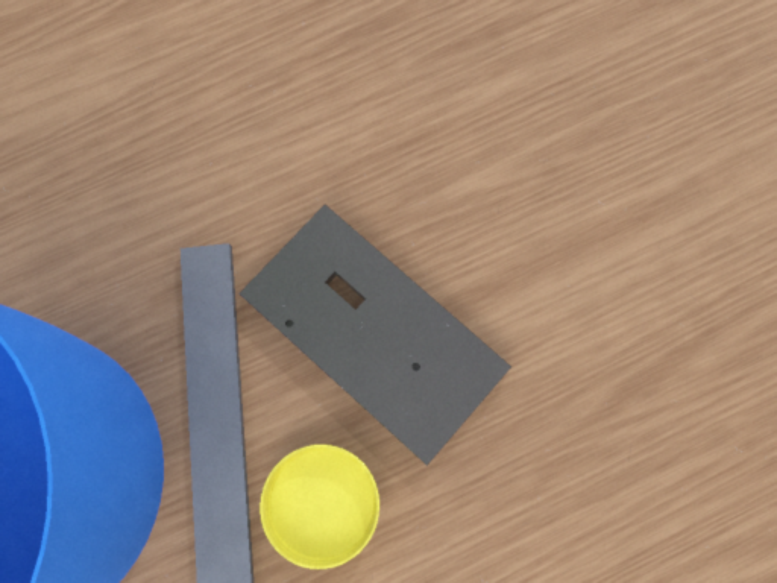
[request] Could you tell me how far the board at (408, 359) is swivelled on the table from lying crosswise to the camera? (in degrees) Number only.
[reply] 42
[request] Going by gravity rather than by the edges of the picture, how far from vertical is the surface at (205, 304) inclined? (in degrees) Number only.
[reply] 90
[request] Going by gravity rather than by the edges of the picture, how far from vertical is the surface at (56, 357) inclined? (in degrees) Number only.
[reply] 1
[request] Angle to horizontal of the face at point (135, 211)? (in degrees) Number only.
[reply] 0
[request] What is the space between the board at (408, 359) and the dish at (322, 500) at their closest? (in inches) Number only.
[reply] 1
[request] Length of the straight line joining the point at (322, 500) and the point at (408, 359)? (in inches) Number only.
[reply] 4
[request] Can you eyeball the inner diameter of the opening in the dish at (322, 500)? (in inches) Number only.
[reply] 3
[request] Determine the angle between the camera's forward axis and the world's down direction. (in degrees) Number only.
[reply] 11
